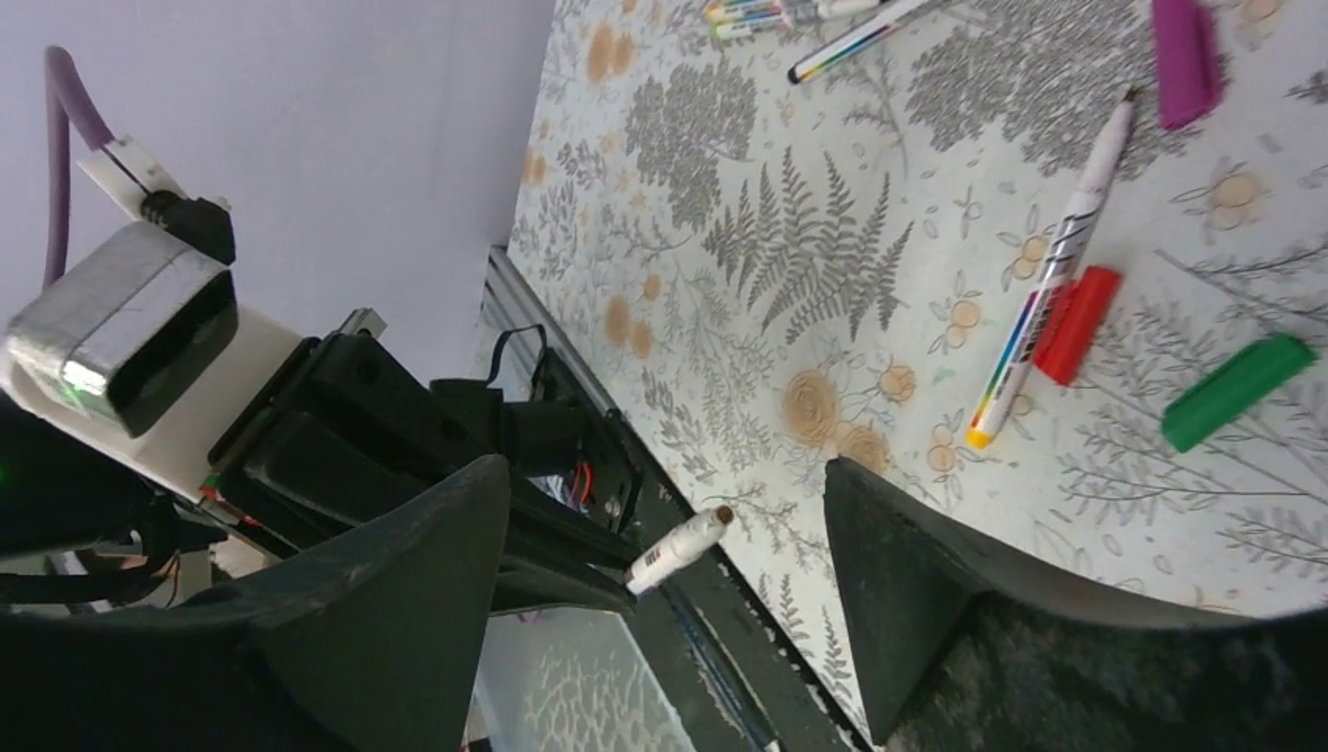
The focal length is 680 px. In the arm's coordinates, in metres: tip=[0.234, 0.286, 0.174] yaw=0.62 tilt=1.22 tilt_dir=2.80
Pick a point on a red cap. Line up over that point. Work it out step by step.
Red cap: pixel (1081, 309)
Spot straight below the gripper: (1076, 431)
Gap right in the image ≈ 0.006 m
Gap up in the image ≈ 0.043 m
Image right, in the arm's axes = (cos(yaw), sin(yaw)) = (cos(0.62), sin(0.62)) = (0.814, 0.581)
Image up, in the arm's axes = (-sin(yaw), cos(yaw)) = (-0.581, 0.814)
Move = gap right * image right + gap up * image up = 0.006 * (0.814, 0.581) + 0.043 * (-0.581, 0.814) = (-0.020, 0.038) m
Target = tip + move = (0.234, 0.286) + (-0.020, 0.038) = (0.214, 0.324) m
Distance to move = sqrt((-0.020)^2 + 0.038^2) = 0.043 m
Already lined up (within 0.02 m)? 0.043 >= 0.02, so no
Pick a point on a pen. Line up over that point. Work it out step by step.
Pen: pixel (1095, 179)
Spot straight below the gripper: (1076, 431)
Gap right in the image ≈ 0.007 m
Gap up in the image ≈ 0.089 m
Image right, in the arm's axes = (cos(yaw), sin(yaw)) = (cos(0.62), sin(0.62)) = (0.814, 0.581)
Image up, in the arm's axes = (-sin(yaw), cos(yaw)) = (-0.581, 0.814)
Move = gap right * image right + gap up * image up = 0.007 * (0.814, 0.581) + 0.089 * (-0.581, 0.814) = (-0.046, 0.077) m
Target = tip + move = (0.234, 0.286) + (-0.046, 0.077) = (0.188, 0.363) m
Distance to move = sqrt((-0.046)^2 + 0.077^2) = 0.090 m
Already lined up (within 0.02 m)? 0.090 >= 0.02, so no
